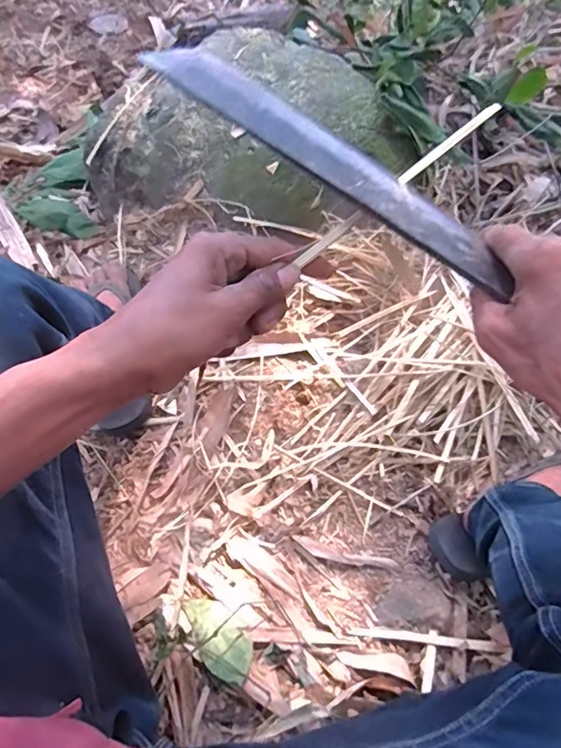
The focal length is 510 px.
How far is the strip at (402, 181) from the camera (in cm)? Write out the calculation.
Edge pixels: (296, 265), (498, 103)
Physical span ≈ 15.6 cm
Span in the image = √((498 - 296)² + (265 - 103)²) = 259 px
Depth = focal length × physical span / span in the image = 510 × 15.6 / 259 = 30.7 cm
